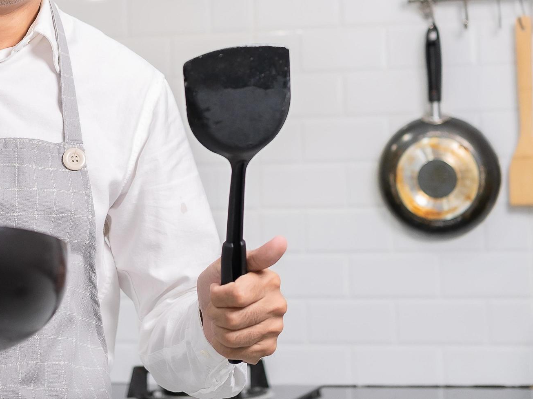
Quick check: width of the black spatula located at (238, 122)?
9.0 centimeters or so.

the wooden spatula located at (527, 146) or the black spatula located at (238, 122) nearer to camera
Closer: the black spatula

